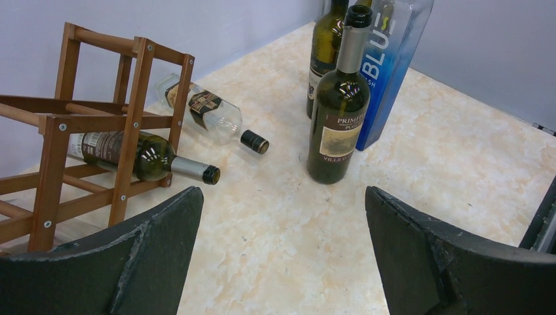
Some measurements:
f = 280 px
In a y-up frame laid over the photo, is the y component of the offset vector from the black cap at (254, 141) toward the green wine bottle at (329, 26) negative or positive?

Positive

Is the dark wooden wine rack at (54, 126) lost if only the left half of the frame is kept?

No

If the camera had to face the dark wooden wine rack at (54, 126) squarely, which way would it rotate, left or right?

Left

